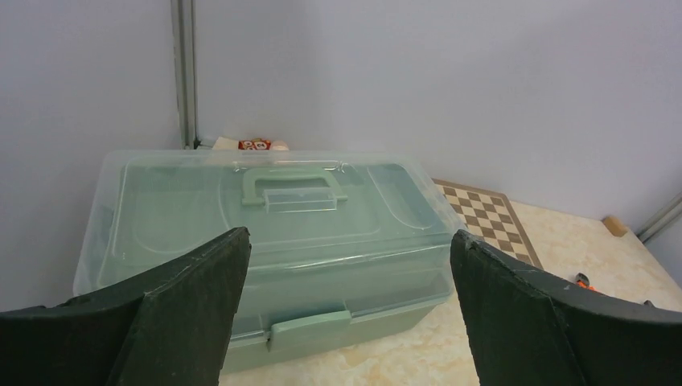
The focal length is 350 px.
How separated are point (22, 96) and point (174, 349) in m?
0.399

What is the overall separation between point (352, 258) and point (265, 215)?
0.341 ft

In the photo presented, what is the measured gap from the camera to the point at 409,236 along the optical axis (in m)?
0.390

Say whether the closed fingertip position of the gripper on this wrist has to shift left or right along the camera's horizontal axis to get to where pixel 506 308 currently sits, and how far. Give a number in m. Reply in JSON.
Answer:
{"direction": "right", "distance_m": 0.045}

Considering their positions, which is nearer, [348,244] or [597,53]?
[348,244]

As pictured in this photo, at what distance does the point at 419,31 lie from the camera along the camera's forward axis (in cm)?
64.5

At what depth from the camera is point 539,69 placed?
0.682 m

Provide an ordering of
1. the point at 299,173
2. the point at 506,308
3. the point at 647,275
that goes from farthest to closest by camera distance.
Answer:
the point at 647,275
the point at 299,173
the point at 506,308

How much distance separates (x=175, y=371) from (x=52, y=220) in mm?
456

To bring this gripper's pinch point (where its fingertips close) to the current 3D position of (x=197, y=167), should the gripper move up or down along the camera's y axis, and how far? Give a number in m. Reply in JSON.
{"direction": "up", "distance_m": 0.048}

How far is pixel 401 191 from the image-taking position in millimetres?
462

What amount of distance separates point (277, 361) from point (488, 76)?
25.10 inches

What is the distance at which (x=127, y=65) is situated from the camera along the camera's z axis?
1.656 ft

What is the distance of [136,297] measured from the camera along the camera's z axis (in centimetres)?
7.4

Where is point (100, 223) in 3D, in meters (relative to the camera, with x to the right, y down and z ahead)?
(-0.220, 0.027, 0.308)

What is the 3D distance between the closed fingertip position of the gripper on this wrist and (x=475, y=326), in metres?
0.060

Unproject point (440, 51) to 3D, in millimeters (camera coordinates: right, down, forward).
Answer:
(180, -272, 666)

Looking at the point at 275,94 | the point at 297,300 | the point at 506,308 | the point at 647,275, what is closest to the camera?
the point at 506,308

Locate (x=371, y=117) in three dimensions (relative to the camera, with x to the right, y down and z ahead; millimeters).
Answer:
(53, -164, 760)

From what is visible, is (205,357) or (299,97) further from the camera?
(299,97)

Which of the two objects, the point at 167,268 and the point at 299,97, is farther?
the point at 299,97

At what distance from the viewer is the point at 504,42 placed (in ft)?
2.138

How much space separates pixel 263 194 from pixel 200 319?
0.299 metres

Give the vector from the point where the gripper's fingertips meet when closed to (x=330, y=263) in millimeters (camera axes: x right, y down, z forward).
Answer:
(-17, 51, 198)

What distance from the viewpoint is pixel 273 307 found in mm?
354

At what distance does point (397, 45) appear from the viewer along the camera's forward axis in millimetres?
661

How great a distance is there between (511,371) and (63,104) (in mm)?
500
